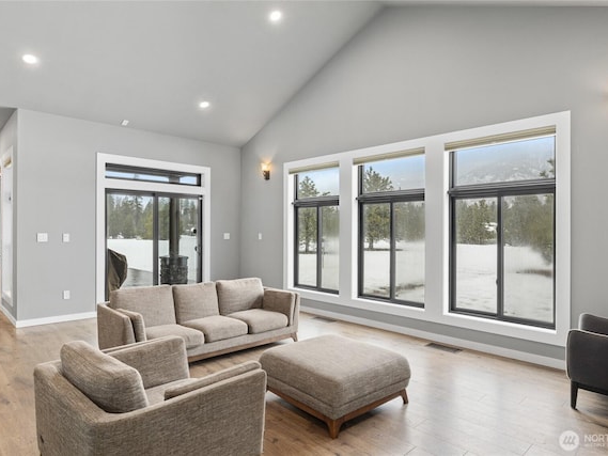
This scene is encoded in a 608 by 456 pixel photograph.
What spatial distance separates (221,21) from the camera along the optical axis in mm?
4809

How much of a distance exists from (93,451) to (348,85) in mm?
5396

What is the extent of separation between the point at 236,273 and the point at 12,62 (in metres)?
4.75

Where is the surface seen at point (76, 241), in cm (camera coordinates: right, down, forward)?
(-338, 21, 586)

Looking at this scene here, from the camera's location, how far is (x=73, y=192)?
5854 millimetres

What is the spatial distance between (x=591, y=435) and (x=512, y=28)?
12.6 ft

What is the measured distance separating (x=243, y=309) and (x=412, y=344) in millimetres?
2066

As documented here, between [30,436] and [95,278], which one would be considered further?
[95,278]

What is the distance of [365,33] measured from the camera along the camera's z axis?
5538mm

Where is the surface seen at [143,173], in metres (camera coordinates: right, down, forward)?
(-2.71, -0.92, 6.65)

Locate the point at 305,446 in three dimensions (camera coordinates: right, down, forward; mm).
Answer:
(9, 1374, 2433)

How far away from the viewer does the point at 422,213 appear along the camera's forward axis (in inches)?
198

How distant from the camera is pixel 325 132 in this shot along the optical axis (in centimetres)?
612

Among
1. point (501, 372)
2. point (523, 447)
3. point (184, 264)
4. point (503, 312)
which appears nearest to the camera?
point (523, 447)

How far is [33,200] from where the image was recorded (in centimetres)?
550

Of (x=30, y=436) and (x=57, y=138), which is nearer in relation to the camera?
(x=30, y=436)

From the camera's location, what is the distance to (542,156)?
4.00 m

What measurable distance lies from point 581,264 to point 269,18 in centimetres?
449

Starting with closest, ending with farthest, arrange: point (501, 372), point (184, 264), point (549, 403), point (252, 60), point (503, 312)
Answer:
point (549, 403) < point (501, 372) < point (503, 312) < point (252, 60) < point (184, 264)

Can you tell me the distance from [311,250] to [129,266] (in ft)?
9.87

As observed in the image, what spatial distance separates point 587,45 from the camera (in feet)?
11.8

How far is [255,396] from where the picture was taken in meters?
2.00

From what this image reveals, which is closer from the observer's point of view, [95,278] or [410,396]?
[410,396]
